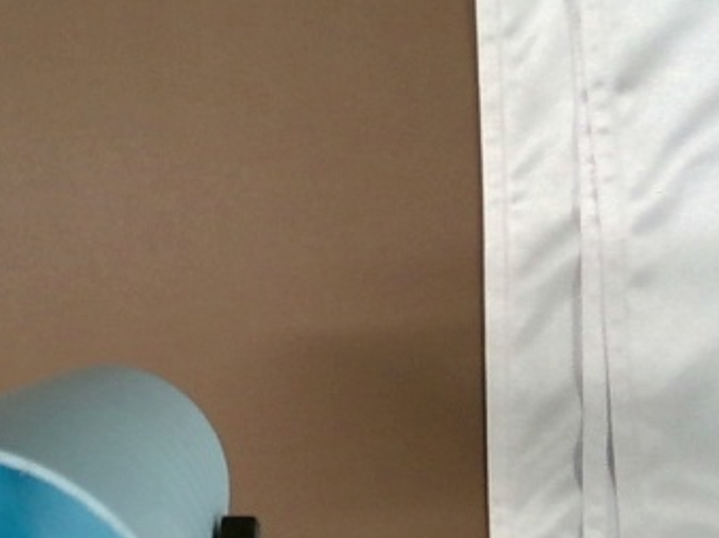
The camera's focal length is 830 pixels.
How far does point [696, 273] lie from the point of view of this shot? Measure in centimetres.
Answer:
The distance between the lens and point [696, 273] is 40.3 centimetres.
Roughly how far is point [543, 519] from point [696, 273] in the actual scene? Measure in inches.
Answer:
As the crow flies, point [543, 519] to point [696, 273] is 5.4 inches.
